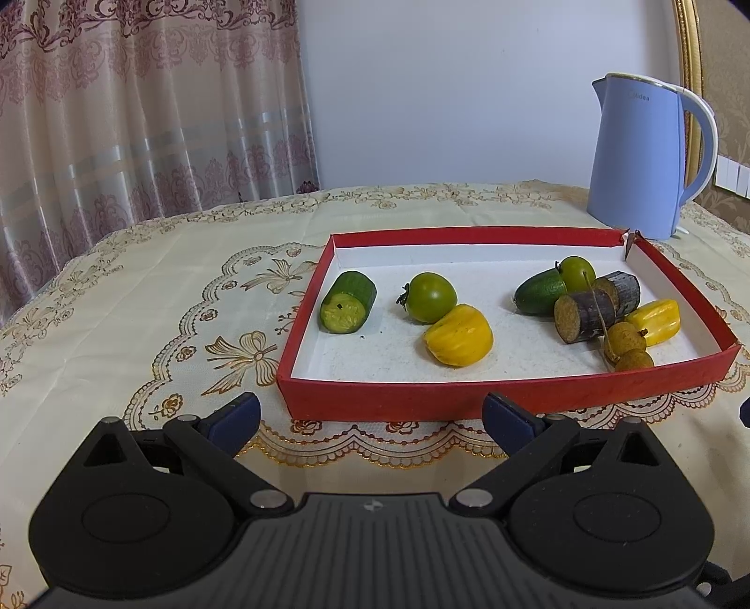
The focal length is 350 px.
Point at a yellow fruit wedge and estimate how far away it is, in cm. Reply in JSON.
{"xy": [458, 341], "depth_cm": 19.8}
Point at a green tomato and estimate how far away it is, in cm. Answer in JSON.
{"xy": [430, 298], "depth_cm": 23.0}
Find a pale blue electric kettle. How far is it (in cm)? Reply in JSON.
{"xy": [642, 159], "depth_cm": 33.0}
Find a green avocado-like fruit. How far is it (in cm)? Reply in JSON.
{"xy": [539, 293], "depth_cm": 23.0}
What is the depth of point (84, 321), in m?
0.29
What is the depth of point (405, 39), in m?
0.87
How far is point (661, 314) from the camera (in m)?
0.19
